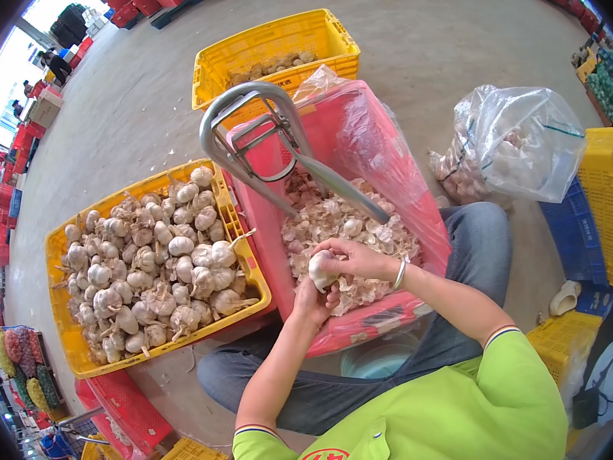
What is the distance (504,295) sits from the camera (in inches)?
11.87

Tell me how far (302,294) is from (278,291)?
143 millimetres

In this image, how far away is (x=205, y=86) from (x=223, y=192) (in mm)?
536

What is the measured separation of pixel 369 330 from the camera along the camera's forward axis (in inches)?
18.31

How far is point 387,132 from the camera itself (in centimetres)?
52.7

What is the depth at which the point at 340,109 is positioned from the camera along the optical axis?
1.948 ft

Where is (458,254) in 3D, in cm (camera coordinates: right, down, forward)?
(26.6, 4.2, 35.0)

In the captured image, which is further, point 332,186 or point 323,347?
point 323,347

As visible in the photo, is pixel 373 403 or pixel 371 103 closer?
pixel 373 403

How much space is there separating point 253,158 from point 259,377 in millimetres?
539

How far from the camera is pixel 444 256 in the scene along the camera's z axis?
0.482 metres

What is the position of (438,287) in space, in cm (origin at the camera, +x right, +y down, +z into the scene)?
(20.0, 8.7, 31.0)

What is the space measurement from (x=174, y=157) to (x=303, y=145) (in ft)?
3.163

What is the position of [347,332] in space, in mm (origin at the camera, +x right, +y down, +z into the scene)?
(89, 223, 475)

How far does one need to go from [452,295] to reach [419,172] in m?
0.304

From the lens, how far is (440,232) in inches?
18.46

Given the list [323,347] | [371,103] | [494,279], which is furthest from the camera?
[371,103]

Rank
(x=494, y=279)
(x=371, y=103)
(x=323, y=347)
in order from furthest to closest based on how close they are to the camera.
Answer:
(x=371, y=103), (x=323, y=347), (x=494, y=279)

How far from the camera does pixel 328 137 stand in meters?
0.695

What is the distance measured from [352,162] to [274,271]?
1.192 ft

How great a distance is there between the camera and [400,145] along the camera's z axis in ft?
1.681

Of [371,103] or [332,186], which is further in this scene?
[371,103]

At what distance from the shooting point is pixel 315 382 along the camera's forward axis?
414mm
